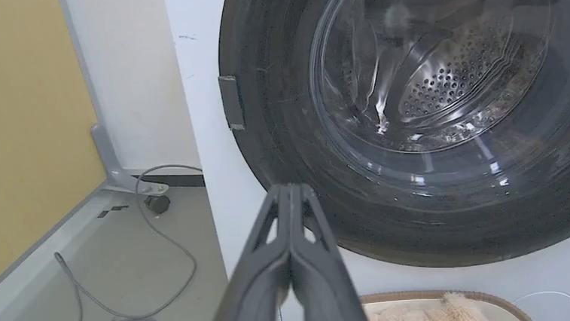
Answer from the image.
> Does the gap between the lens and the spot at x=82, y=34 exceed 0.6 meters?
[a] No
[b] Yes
[b] Yes
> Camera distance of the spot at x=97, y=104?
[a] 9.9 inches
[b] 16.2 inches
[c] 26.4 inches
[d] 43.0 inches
[d] 43.0 inches
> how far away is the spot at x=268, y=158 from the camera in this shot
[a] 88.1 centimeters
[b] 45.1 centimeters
[b] 45.1 centimeters
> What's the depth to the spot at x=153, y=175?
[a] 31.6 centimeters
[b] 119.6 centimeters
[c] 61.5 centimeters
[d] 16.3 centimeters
[b] 119.6 centimeters
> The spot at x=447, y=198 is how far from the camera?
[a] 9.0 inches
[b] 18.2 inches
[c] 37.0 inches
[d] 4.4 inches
[b] 18.2 inches
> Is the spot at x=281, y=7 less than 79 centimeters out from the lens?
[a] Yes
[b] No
[a] Yes
